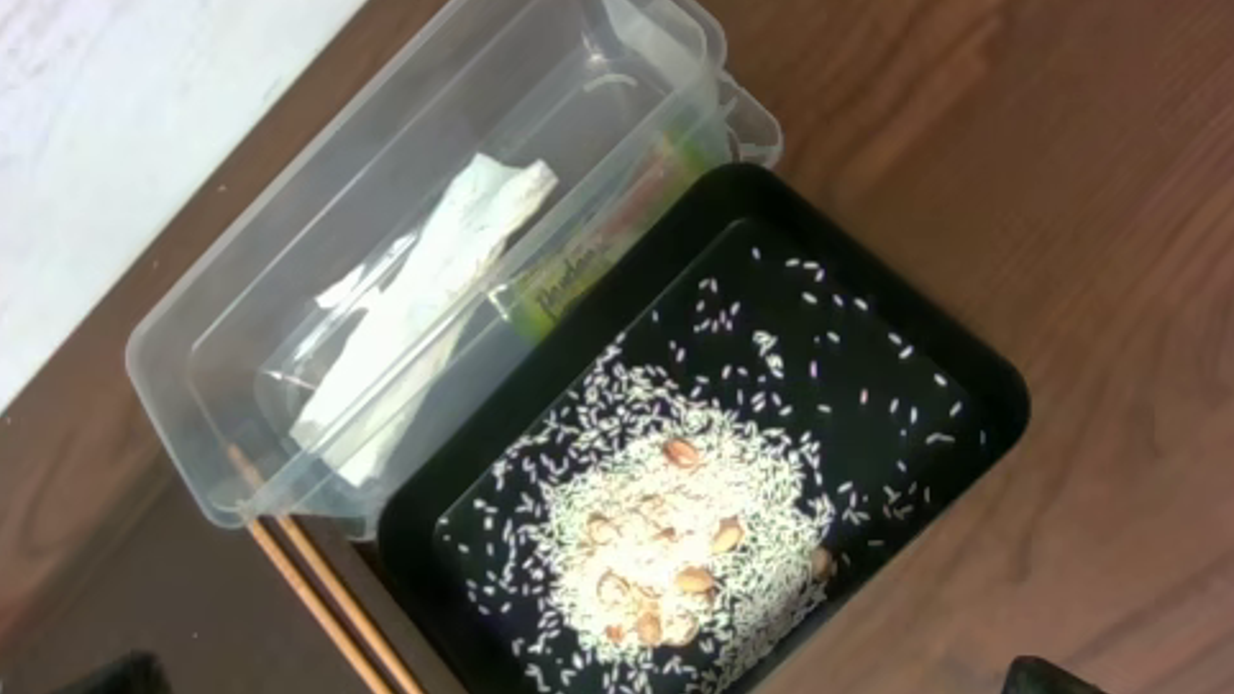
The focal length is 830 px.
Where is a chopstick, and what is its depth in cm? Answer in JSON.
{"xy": [372, 674], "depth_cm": 45.0}
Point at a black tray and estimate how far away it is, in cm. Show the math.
Location: (915, 385)
Edge pixels: (544, 343), (821, 620)
Size in pixels = sqrt((821 - 544)^2 + (620 - 343)^2) = 392 px
Physical size: about 19.0 cm
Distance = focal length * physical size / size in pixels = 830 * 19.0 / 392 = 40.2 cm
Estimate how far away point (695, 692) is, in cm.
39.0
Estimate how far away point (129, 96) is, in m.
0.502
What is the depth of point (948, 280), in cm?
38.7
